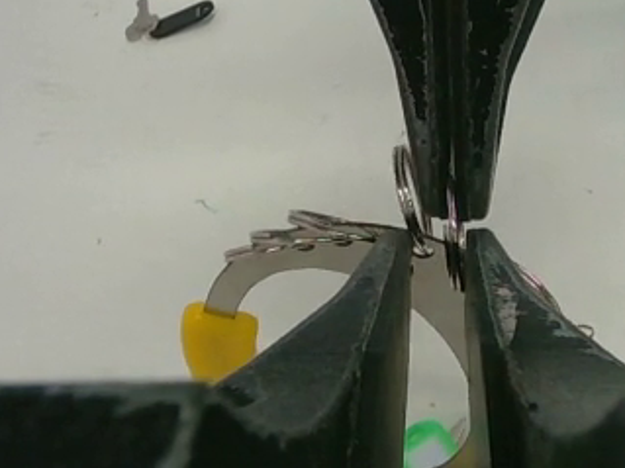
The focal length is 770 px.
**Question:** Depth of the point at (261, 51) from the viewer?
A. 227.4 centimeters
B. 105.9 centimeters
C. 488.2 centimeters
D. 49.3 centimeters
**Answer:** D

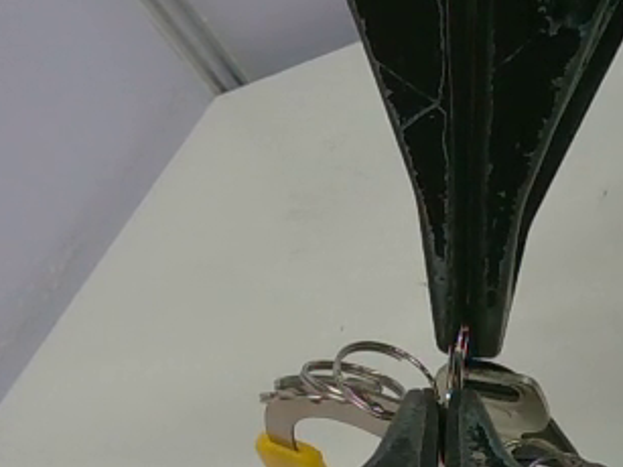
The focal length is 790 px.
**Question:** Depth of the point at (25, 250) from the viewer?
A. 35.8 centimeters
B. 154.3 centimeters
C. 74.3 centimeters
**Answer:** C

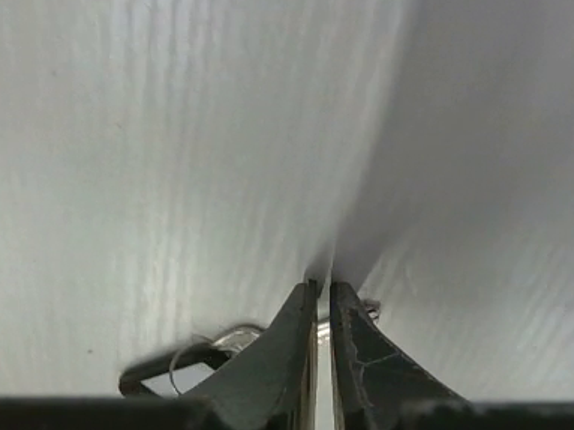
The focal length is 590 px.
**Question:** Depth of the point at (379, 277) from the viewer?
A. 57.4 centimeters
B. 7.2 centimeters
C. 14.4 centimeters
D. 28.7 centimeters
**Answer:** C

